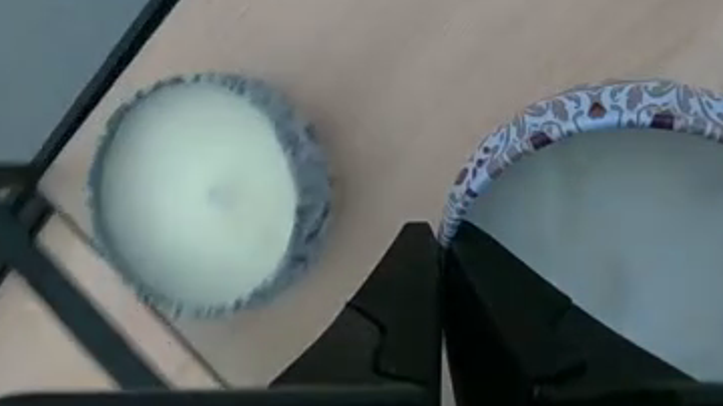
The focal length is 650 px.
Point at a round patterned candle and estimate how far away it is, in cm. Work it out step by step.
Location: (209, 173)
Opposite edges: (209, 75), (209, 314)
Apparent size = 314 − 75 = 239 px
Real size ≈ 5.9 cm
Distance = focal length × real size / apparent size = 650 × 5.9 / 239 = 16.0 cm
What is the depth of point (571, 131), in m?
0.098
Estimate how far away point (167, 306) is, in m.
0.162
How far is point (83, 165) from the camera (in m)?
0.194
